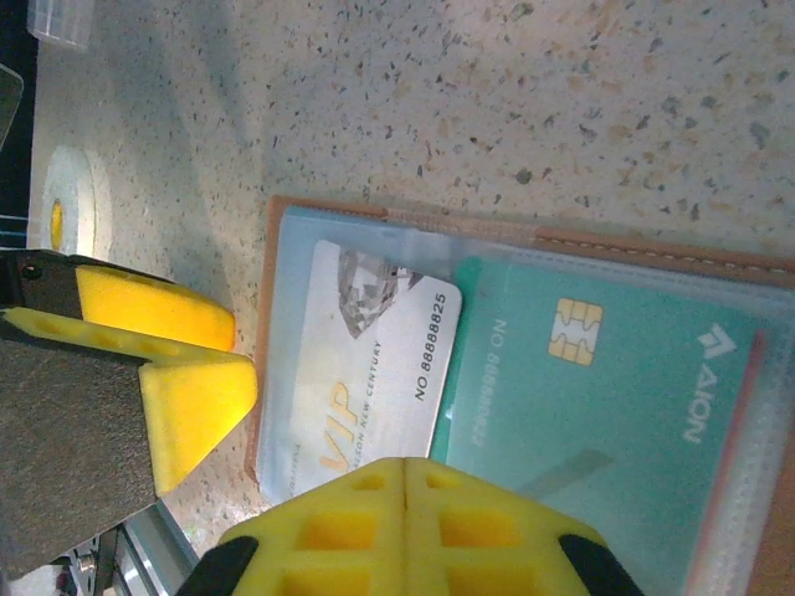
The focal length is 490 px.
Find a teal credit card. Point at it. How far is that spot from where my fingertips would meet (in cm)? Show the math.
Where the fingertips would meet: at (406, 483), depth ≈ 9.3 cm
Teal credit card: at (594, 391), depth ≈ 9.0 cm
Ahead = object depth - fingertip depth = 9.0 - 9.3 = -0.3 cm
Right of the fingertips ≈ 3.5 cm
Down from the fingertips ≈ -1.8 cm
Total distance = √(ahead² + right² + down²) = √((-0.3)² + 3.5² + (-1.8)²) = 3.9 cm
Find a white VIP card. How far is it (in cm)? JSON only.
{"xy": [379, 319], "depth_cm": 12.8}
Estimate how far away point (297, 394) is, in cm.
15.3
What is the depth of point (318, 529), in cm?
7.1
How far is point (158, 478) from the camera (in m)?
0.118
